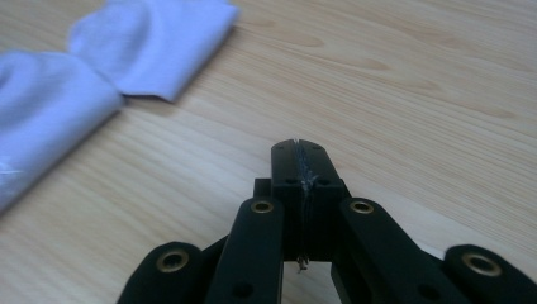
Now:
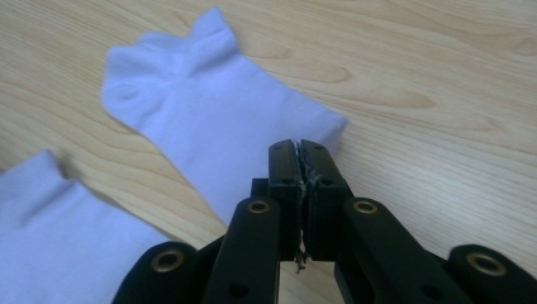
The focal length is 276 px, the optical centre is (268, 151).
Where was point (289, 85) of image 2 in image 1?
[271, 43]
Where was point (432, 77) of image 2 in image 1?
[386, 52]
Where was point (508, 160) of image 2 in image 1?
[445, 108]
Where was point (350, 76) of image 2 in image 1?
[322, 44]
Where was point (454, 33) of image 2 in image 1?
[401, 28]
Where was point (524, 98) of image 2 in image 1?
[453, 72]
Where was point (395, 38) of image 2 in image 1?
[357, 26]
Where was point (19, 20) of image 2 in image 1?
out of view
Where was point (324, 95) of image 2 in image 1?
[300, 53]
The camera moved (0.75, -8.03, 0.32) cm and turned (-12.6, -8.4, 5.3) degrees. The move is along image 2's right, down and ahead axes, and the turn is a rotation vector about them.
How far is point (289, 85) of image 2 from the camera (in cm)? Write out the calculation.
Same point in image 1: (271, 43)
Lens distortion: small
With the camera's turn undone = (271, 43) rotated by (12.6, 8.4, -5.3) degrees = (300, -38)
Parallax in y = -38 - 85 = -123 px
Pixels from centre = -38 - 151 = -189 px
Depth = (focal length * move down - pixels from centre * move ahead) / parallax = (276 * (-8.03) - (-189) * 0.32) / (-123) = (-2216.28 - (-60.48)) / (-123) = -2155.8 / (-123) = 17.5 cm
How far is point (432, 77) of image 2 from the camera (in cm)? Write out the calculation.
Same point in image 1: (386, 52)
Lens distortion: small
With the camera's turn undone = (386, 52) rotated by (12.6, 8.4, -5.3) degrees = (441, -52)
Parallax in y = -52 - 77 = -129 px
Pixels from centre = -52 - 151 = -203 px
Depth = (focal length * move down - pixels from centre * move ahead) / parallax = (276 * (-8.03) - (-203) * 0.32) / (-129) = (-2216.28 - (-64.96)) / (-129) = -2151.32 / (-129) = 16.7 cm
